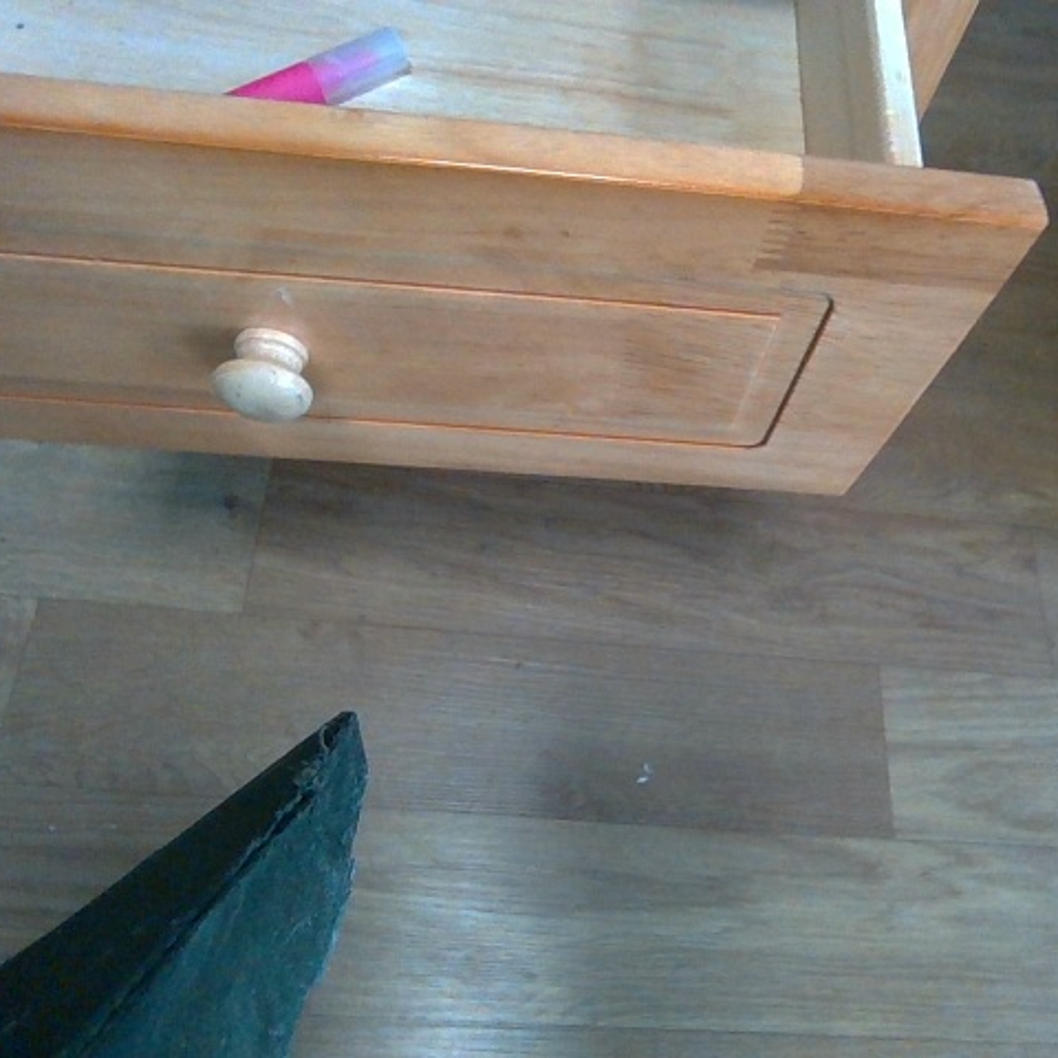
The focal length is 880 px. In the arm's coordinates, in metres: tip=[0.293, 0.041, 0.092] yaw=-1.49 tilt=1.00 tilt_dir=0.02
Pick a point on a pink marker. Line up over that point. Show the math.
Pink marker: at (347, 71)
Spot straight below the gripper: (581, 936)
Error right in the image ≈ -0.107 m
Error up in the image ≈ 0.267 m
Image right, in the arm's axes = (cos(yaw), sin(yaw)) = (cos(-1.49), sin(-1.49)) = (0.081, -0.997)
Image up, in the arm's axes = (-sin(yaw), cos(yaw)) = (0.997, 0.081)
Move = error right * image right + error up * image up = -0.107 * (0.081, -0.997) + 0.267 * (0.997, 0.081) = (0.258, 0.128) m
New position = tip + move = (0.293, 0.041) + (0.258, 0.128) = (0.551, 0.169) m
Length of the move = sqrt(0.258^2 + 0.128^2) = 0.288 m
Lined up to begin with (within 0.02 m)? 0.288 >= 0.02, so no
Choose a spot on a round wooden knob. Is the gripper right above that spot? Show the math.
Round wooden knob: at (265, 386)
Spot straight below the gripper: (581, 936)
Error right in the image ≈ -0.097 m
Error up in the image ≈ 0.110 m
Image right, in the arm's axes = (cos(yaw), sin(yaw)) = (cos(-1.49), sin(-1.49)) = (0.081, -0.997)
Image up, in the arm's axes = (-sin(yaw), cos(yaw)) = (0.997, 0.081)
Move = error right * image right + error up * image up = -0.097 * (0.081, -0.997) + 0.110 * (0.997, 0.081) = (0.102, 0.106) m
New position = tip + move = (0.293, 0.041) + (0.102, 0.106) = (0.395, 0.147) m
Length of the move = sqrt(0.102^2 + 0.106^2) = 0.147 m
Lined up (within 0.02 m)? 0.147 >= 0.02, so no
